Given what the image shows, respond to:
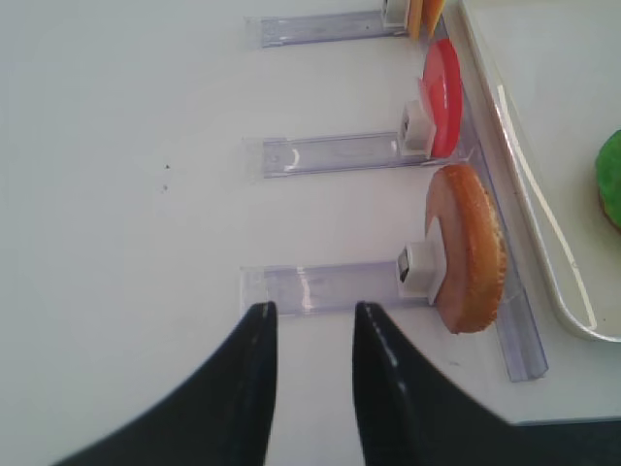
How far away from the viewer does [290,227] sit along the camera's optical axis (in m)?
0.365

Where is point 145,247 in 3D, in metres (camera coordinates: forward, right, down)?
(0.368, -0.128, 0.028)

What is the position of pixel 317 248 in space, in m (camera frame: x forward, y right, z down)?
(0.354, 0.005, 0.028)

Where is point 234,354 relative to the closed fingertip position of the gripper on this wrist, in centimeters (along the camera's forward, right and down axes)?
(-3.3, -1.5, -0.1)

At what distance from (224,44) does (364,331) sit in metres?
0.434

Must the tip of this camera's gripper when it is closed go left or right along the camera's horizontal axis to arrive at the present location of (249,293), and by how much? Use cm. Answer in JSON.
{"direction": "left", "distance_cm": 4.5}

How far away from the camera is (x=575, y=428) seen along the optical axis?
268 millimetres

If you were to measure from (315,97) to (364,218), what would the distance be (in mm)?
133

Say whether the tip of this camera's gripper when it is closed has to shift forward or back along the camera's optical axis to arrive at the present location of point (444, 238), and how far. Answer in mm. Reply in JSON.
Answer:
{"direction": "forward", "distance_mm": 142}

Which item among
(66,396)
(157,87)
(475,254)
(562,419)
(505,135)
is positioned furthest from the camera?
(157,87)

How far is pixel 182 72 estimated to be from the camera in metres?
0.462

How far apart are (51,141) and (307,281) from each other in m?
0.274

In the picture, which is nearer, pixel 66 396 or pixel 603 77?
pixel 66 396

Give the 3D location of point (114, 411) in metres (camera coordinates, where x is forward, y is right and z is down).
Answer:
(0.310, -0.128, 0.129)

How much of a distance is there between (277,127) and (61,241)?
0.198 meters

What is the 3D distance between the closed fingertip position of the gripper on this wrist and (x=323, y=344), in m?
0.206

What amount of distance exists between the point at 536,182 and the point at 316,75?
8.41 inches

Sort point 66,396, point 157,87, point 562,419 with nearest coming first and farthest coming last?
1. point 562,419
2. point 66,396
3. point 157,87

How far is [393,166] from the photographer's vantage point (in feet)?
1.255

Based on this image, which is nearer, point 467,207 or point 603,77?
point 467,207

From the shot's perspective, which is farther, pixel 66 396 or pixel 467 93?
pixel 467 93

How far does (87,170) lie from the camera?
0.413 m

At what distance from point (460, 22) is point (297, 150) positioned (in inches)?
8.06

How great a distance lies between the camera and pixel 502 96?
399 millimetres

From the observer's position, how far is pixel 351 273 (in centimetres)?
34.0

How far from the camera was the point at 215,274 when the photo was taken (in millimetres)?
350

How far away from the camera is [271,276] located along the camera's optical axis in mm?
345
